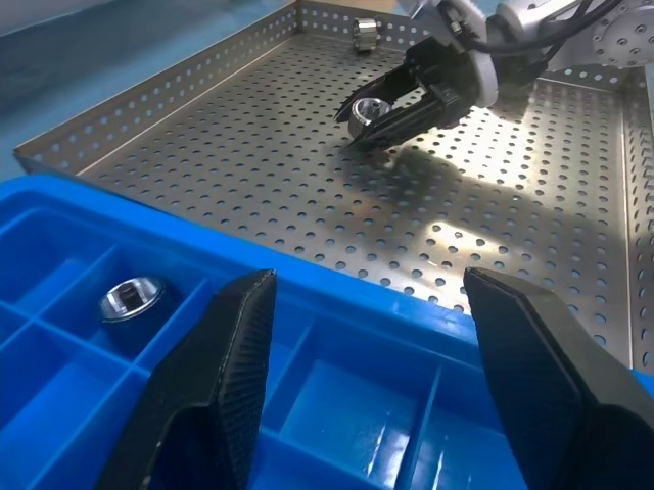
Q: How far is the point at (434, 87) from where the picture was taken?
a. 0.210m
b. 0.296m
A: b. 0.296m
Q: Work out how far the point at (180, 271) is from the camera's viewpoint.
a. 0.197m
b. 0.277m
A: a. 0.197m
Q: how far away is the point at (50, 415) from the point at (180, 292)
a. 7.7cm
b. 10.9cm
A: a. 7.7cm
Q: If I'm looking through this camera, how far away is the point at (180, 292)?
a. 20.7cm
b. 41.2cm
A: a. 20.7cm
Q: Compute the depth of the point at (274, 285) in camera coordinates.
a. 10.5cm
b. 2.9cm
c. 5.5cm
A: a. 10.5cm
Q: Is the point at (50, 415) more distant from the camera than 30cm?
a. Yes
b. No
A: b. No
